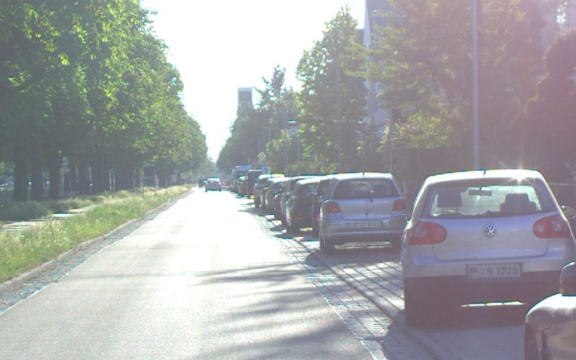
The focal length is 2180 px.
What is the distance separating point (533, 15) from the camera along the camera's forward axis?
56.3 m

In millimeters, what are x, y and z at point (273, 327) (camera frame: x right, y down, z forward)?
(-139, 1457, 21628)

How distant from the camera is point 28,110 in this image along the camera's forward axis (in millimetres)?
78603

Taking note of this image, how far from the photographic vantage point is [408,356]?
1871cm

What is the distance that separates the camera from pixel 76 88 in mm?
77905

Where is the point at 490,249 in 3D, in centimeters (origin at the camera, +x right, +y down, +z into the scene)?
(194, 66, 2095)

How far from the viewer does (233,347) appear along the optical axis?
19.2 metres

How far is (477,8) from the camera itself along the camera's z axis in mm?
58572

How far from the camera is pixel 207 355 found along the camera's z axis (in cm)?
1850

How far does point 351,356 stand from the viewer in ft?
61.0

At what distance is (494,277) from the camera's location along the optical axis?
830 inches
